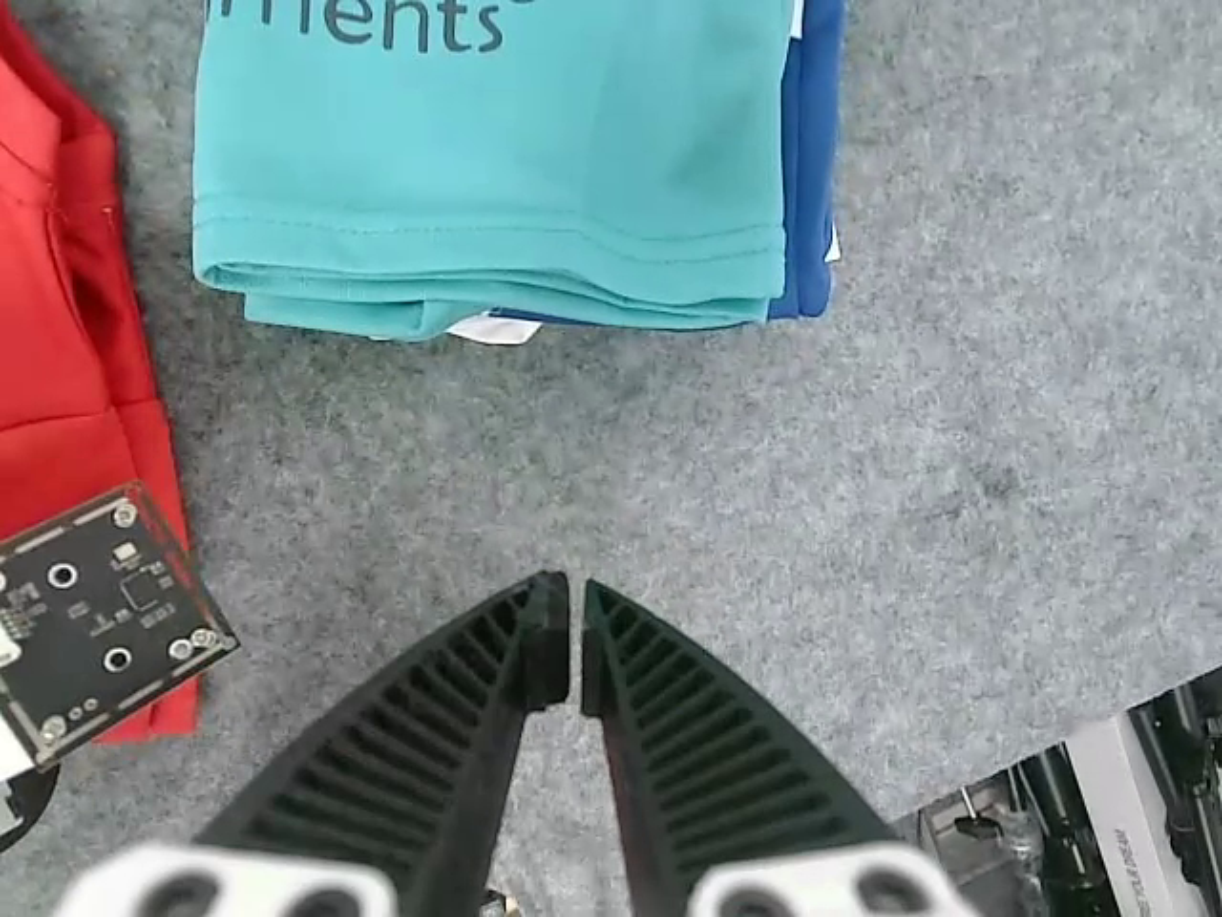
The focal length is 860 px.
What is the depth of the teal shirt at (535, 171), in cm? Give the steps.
Physical span ≈ 15.6 cm
Edge pixels: (193, 171), (833, 171)
Apparent span = 833 − 193 = 640 px
Depth = focal length × physical span ÷ apparent span = 860 × 15.6 ÷ 640 = 21.0 cm
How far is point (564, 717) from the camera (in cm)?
28.6
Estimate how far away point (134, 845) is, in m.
0.27
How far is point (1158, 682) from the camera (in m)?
0.33
